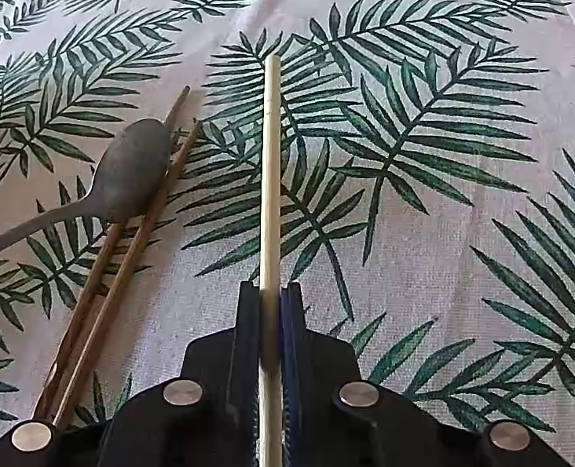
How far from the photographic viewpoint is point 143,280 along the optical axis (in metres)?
0.189

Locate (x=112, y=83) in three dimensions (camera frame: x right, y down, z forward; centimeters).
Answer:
(-10.6, -8.9, 26.8)

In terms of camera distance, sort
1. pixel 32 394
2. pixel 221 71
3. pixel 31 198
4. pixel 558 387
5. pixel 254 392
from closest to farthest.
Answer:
pixel 254 392, pixel 558 387, pixel 32 394, pixel 31 198, pixel 221 71

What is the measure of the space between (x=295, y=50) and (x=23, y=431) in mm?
237

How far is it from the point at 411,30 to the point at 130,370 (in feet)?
0.738

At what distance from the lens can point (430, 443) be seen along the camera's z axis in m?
0.070

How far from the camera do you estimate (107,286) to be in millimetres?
190

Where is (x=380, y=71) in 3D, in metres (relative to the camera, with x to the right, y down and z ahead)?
(0.048, -0.081, 0.231)

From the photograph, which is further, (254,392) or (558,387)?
(558,387)

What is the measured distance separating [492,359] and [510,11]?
0.691ft

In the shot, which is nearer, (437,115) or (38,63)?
(437,115)

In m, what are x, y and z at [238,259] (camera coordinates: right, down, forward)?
(-0.019, 0.010, 0.187)

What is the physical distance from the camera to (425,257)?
17.3 cm

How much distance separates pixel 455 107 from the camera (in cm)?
21.2

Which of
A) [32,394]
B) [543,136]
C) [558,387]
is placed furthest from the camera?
[543,136]

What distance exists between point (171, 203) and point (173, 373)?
0.078 meters

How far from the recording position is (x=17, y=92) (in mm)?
288

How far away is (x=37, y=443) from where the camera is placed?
0.216ft

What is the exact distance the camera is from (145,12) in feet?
1.032

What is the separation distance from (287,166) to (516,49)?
144 mm

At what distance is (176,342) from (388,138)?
12.4cm

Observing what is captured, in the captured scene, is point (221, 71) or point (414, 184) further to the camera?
point (221, 71)

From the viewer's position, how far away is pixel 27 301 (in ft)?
0.628
